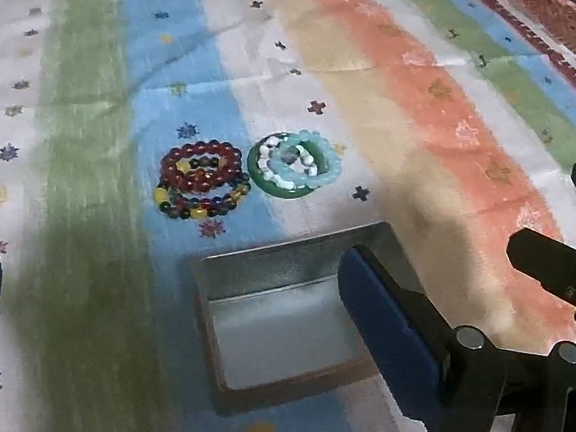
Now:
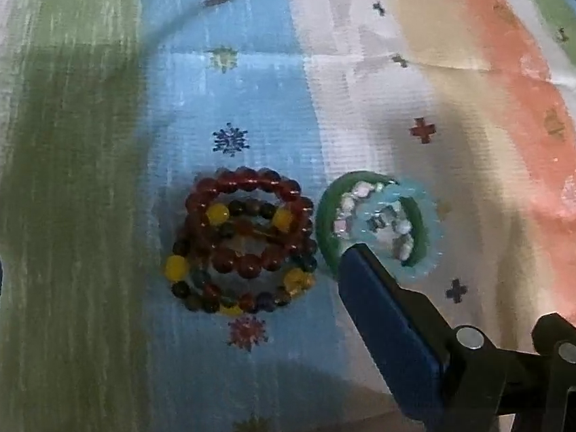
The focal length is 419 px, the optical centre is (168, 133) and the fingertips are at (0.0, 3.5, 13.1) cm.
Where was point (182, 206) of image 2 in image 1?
[160, 164]
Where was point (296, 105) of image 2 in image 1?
[227, 106]
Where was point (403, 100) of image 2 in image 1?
[301, 93]
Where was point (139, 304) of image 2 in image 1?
[141, 218]
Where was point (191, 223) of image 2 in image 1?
[167, 172]
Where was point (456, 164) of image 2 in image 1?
[347, 123]
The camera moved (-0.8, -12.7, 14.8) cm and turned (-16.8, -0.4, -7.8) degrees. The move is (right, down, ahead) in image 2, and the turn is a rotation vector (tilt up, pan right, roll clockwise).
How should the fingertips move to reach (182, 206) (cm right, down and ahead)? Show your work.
Same point in image 1: (160, 164)
Lens distortion: small
Corrected for the turn = (160, 164) rotated by (16.8, 0.4, 7.8) degrees = (167, 39)
Parallax in y = 39 - 206 = -167 px
Pixels from centre = 39 - 133 = -94 px
Depth = (focal length * move down - pixels from centre * move ahead) / parallax = (419 * (-12.7) - (-94) * 14.8) / (-167) = (-5321.3 - (-1391.2)) / (-167) = -3930.1 / (-167) = 23.5 cm
Right of the camera = (x - centre x) * depth / focal length = (182 - 168) * 23.5 / 419 = 0.8 cm
Down from the camera = (y - centre y) * depth / focal length = (206 - 133) * 23.5 / 419 = 4.1 cm
Offset = (right, down, depth) - fingertips = (0.8, 4.1, 23.5) - (0.0, 3.5, 13.1) = (0.8, 0.6, 10.4) cm
If I closed now, would that point be between the fingertips? no
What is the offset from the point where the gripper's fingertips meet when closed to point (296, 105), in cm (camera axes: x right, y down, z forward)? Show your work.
Same point in image 1: (227, 106)
Lens distortion: small
Corrected for the turn = (227, 106) rotated by (16.8, 0.4, 7.8) degrees = (246, -14)
Parallax in y = -14 - 105 = -119 px
Pixels from centre = -14 - 133 = -147 px
Depth = (focal length * move down - pixels from centre * move ahead) / parallax = (419 * (-12.7) - (-147) * 14.8) / (-119) = (-5321.3 - (-2175.6)) / (-119) = -3145.7 / (-119) = 26.4 cm
Right of the camera ~ 8.3 cm
Down from the camera ~ -1.8 cm
Offset = (right, down, depth) - fingertips = (8.3, -1.8, 26.4) - (0.0, 3.5, 13.1) = (8.3, -5.3, 13.3) cm
If I closed now, would that point be between the fingertips? no
